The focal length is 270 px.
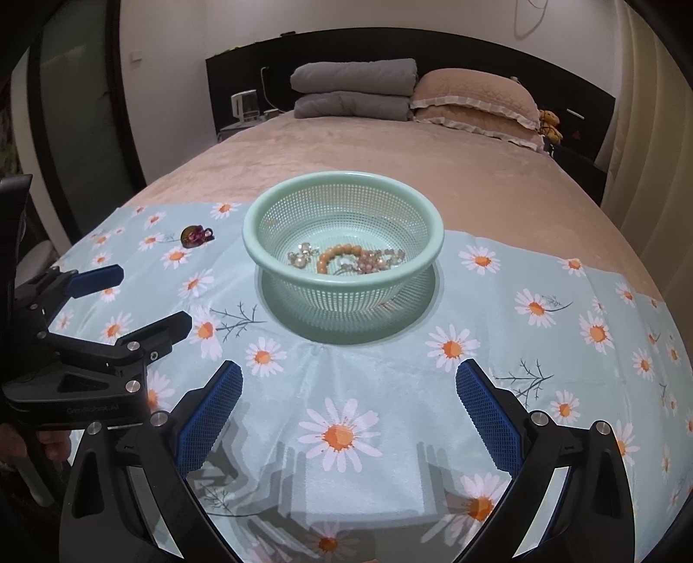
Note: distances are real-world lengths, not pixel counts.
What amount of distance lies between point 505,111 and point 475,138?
0.866 ft

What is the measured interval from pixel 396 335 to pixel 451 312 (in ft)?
0.223

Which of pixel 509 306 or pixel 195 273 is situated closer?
pixel 509 306

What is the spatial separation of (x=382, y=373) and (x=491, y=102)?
130.0 centimetres

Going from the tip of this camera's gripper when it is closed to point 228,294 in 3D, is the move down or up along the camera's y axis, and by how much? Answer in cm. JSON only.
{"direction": "up", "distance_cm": 3.0}

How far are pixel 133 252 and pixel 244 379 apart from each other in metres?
0.352

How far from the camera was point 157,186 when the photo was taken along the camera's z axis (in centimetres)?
60.9

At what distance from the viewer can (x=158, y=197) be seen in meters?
0.537

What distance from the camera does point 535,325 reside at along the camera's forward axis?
241mm

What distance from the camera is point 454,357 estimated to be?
0.228 metres

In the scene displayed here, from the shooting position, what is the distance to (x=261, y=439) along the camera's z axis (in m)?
0.179

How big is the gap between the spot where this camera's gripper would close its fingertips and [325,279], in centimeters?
8.4

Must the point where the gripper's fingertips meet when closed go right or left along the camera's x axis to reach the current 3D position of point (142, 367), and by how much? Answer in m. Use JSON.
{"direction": "left", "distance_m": 0.094}

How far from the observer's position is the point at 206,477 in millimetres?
150

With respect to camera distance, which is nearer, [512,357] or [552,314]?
[512,357]

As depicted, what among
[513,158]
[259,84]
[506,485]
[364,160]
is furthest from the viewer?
[259,84]

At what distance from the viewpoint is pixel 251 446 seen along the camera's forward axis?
6.86 inches

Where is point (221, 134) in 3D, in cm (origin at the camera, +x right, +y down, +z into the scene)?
(-83.0, -103.7, 144.0)

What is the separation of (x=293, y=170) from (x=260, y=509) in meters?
0.586

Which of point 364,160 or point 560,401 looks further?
point 364,160

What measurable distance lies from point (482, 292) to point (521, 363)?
3.82 inches

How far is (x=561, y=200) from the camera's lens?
19.56 inches

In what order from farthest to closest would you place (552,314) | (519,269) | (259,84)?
1. (259,84)
2. (519,269)
3. (552,314)

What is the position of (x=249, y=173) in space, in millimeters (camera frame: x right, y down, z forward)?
(-227, -271, 562)

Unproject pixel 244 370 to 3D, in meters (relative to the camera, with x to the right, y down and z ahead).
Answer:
(-0.092, 0.075, 0.225)

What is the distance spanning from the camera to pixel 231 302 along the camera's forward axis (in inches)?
10.91

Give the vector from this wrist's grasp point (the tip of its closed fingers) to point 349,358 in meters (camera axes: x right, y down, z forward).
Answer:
(0.003, 0.027, 0.106)
